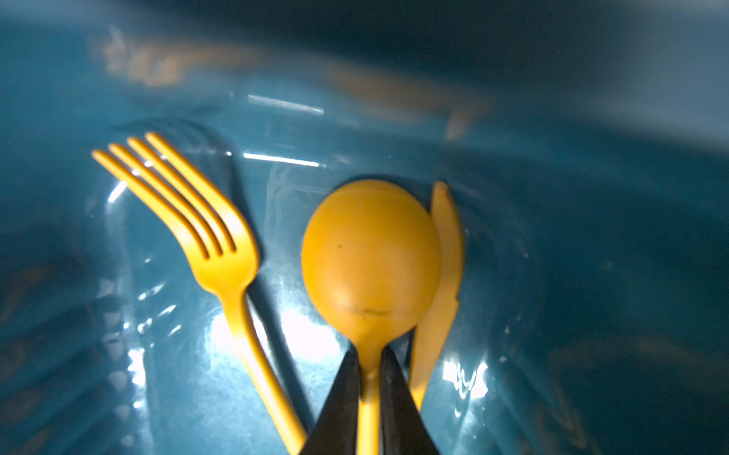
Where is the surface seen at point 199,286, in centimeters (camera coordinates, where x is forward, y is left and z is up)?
(8.8, 5.9, -2.2)

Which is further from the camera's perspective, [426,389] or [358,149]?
[426,389]

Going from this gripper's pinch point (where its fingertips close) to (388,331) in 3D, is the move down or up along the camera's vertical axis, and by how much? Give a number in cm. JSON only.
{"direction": "up", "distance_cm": 1.9}

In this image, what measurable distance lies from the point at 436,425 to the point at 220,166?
4.63 inches

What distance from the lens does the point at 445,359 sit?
0.302ft

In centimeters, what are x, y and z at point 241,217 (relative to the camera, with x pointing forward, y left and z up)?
(8.0, 4.0, 0.1)

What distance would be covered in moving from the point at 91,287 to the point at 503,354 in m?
0.135

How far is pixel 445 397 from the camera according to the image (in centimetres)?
9.7

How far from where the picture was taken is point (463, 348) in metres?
0.090

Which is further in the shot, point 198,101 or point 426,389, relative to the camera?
point 426,389

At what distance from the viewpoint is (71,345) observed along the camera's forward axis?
7.9cm

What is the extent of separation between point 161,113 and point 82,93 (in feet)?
0.066

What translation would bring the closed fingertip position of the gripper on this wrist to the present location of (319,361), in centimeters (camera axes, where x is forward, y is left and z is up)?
(0.1, 1.7, 0.0)

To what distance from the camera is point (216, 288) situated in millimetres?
84

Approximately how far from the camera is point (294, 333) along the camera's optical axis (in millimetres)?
93

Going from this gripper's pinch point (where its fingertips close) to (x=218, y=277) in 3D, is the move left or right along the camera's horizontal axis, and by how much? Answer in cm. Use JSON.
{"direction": "left", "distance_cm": 4.8}

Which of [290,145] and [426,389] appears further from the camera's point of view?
[426,389]

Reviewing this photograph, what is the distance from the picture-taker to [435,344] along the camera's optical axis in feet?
0.290

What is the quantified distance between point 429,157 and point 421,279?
3.3 centimetres

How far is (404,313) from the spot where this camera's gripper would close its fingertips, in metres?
0.035

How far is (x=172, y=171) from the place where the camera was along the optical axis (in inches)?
2.89

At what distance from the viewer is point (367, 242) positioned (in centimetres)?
7.0

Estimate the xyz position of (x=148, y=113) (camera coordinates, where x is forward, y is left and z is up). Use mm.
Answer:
(71, 62, 28)

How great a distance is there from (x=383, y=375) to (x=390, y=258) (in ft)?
0.121
